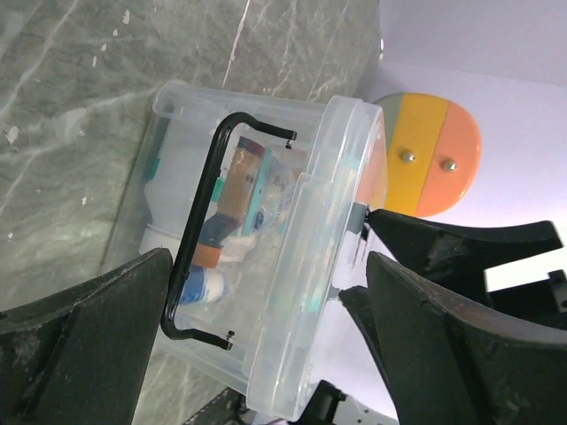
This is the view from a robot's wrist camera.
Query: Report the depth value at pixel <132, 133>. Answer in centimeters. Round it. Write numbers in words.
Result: twenty centimetres
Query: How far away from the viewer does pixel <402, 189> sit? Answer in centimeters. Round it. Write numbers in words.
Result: sixty-six centimetres
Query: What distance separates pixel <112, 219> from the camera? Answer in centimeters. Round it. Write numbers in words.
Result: twenty-one centimetres
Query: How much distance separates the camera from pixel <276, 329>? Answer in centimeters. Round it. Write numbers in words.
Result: fifteen centimetres
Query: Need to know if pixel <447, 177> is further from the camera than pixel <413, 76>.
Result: no
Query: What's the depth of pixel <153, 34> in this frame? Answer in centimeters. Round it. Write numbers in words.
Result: twenty centimetres
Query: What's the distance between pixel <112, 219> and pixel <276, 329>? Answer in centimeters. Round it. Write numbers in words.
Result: twelve centimetres
